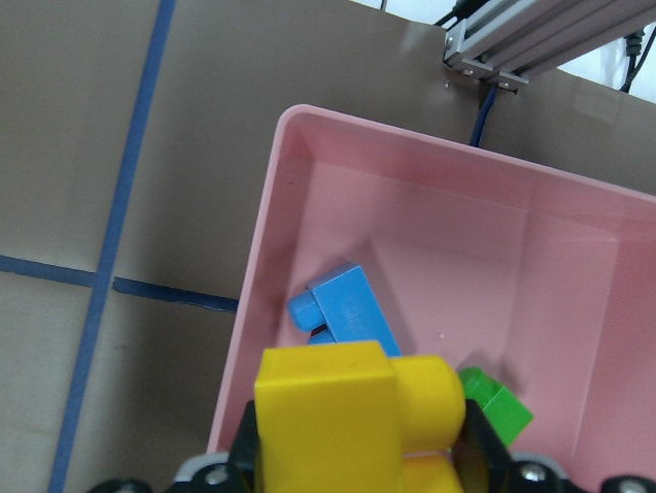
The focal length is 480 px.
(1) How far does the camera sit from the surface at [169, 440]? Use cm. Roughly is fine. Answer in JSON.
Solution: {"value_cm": 34}
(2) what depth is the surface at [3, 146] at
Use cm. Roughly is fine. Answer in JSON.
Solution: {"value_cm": 31}
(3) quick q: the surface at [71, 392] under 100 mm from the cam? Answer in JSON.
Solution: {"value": false}
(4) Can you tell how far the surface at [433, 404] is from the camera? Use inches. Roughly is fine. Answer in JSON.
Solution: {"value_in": 5}
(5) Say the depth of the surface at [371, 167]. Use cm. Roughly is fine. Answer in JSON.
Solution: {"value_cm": 34}
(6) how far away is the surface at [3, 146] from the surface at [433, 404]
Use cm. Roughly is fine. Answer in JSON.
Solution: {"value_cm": 32}
